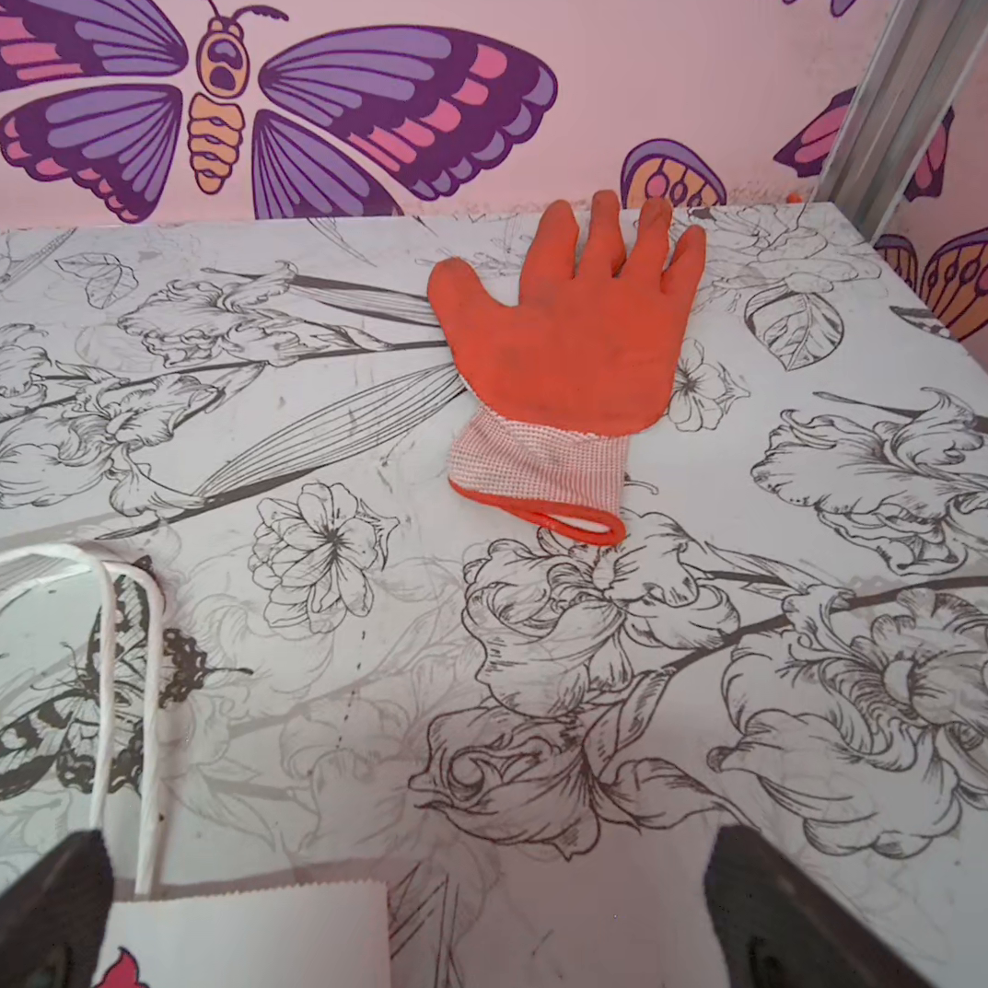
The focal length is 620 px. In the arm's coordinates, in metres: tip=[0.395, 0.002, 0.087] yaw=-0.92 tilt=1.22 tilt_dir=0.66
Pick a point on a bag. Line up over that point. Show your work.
Bag: at (246, 982)
Where the gripper would land: (418, 967)
Gap right in the image ~ -0.040 m
Gap up in the image ~ -0.003 m
Image right, in the arm's axes = (cos(yaw), sin(yaw)) = (cos(-0.92), sin(-0.92)) = (0.606, -0.796)
Image up, in the arm's axes = (-sin(yaw), cos(yaw)) = (0.796, 0.606)
Move = gap right * image right + gap up * image up = -0.040 * (0.606, -0.796) + (-0.003) * (0.796, 0.606) = (-0.027, 0.030) m
New position = tip + move = (0.395, 0.002) + (-0.027, 0.030) = (0.368, 0.032) m
Distance to move = sqrt((-0.027)**2 + 0.030**2) = 0.040 m
Already lined up (within 0.02 m)? 0.040 >= 0.02, so no
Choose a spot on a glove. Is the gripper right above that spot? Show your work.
Glove: at (564, 360)
Where the gripper would land: (418, 967)
Gap right in the image ~ 0.066 m
Gap up in the image ~ 0.205 m
Image right, in the arm's axes = (cos(yaw), sin(yaw)) = (cos(-0.92), sin(-0.92)) = (0.606, -0.796)
Image up, in the arm's axes = (-sin(yaw), cos(yaw)) = (0.796, 0.606)
Move = gap right * image right + gap up * image up = 0.066 * (0.606, -0.796) + 0.205 * (0.796, 0.606) = (0.203, 0.072) m
New position = tip + move = (0.395, 0.002) + (0.203, 0.072) = (0.598, 0.074) m
Distance to move = sqrt(0.203**2 + 0.072**2) = 0.215 m
Lined up (within 0.02 m)? 0.215 >= 0.02, so no
